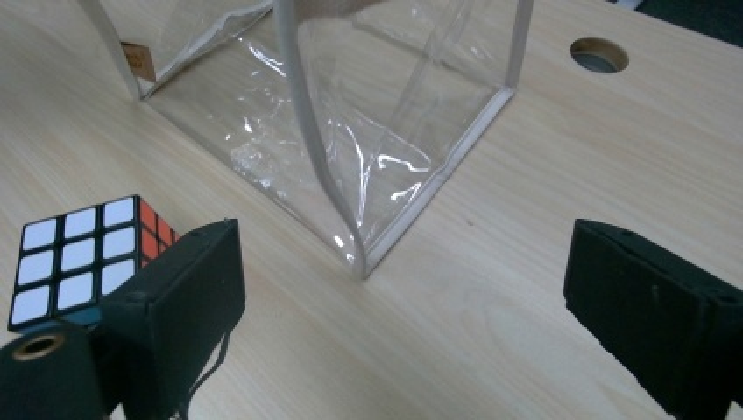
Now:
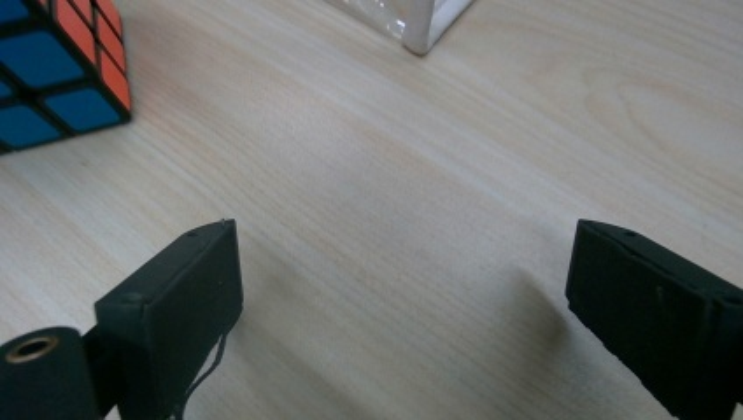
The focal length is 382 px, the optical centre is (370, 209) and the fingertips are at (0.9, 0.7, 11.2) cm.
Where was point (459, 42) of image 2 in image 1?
[390, 267]
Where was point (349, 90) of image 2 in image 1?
[318, 303]
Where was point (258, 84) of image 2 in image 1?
[264, 297]
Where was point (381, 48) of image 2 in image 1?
[340, 271]
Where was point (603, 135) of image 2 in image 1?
[468, 342]
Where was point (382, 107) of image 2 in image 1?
[336, 318]
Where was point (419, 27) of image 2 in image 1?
[360, 261]
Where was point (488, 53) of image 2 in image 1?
[406, 276]
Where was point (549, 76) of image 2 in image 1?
[442, 294]
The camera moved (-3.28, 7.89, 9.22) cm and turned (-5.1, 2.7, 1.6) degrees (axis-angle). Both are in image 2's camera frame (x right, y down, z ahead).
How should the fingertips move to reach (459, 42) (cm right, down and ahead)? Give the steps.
In image 1: (390, 267)
Lens distortion: small
With the camera's turn undone = (390, 267) rotated by (5.1, -2.7, -1.6) degrees = (373, 232)
Parallax in y = 232 - 42 = 190 px
Pixels from centre = 232 - 209 = 23 px
Depth = (focal length * move down - pixels from centre * move ahead) / parallax = (382 * 7.89 - 23 * 9.22) / 190 = (3013.98 - 212.06) / 190 = 2801.92 / 190 = 14.7 cm
Right of the camera = (x - centre x) * depth / focal length = (459 - 370) * 14.7 / 382 = 3.4 cm
Down from the camera = (y - centre y) * depth / focal length = (42 - 209) * 14.7 / 382 = -6.4 cm
From the fingertips = (right, down, depth) - fingertips = (3.4, -6.4, 14.7) - (0.9, 0.7, 11.2) = (2.5, -7.1, 3.5) cm
Between the fingers? no
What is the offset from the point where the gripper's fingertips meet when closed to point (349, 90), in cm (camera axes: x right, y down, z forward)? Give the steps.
In image 1: (318, 303)
Lens distortion: small
With the camera's turn undone = (318, 303) rotated by (5.1, -2.7, -1.6) degrees = (303, 270)
Parallax in y = 270 - 90 = 180 px
Pixels from centre = 270 - 209 = 61 px
Depth = (focal length * move down - pixels from centre * move ahead) / parallax = (382 * 7.89 - 61 * 9.22) / 180 = (3013.98 - 562.42) / 180 = 2451.56 / 180 = 13.6 cm
Right of the camera = (x - centre x) * depth / focal length = (349 - 370) * 13.6 / 382 = -0.7 cm
Down from the camera = (y - centre y) * depth / focal length = (90 - 209) * 13.6 / 382 = -4.2 cm
From the fingertips = (right, down, depth) - fingertips = (-0.7, -4.2, 13.6) - (0.9, 0.7, 11.2) = (-1.6, -4.9, 2.4) cm
Between the fingers? no
